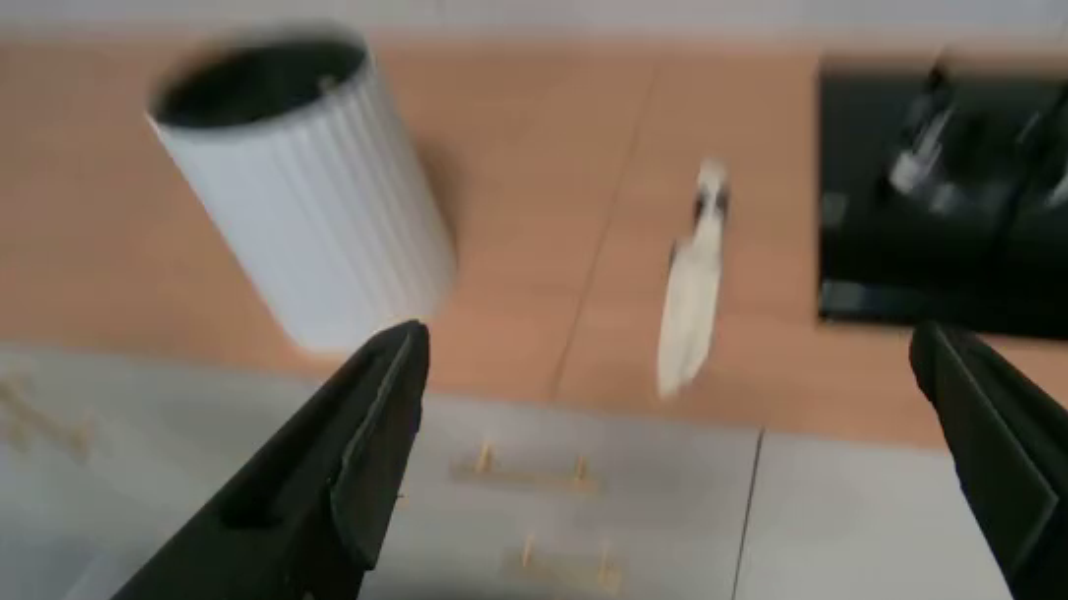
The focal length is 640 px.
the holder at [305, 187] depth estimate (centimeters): 39.8
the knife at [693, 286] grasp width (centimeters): 4.0
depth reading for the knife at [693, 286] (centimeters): 50.2
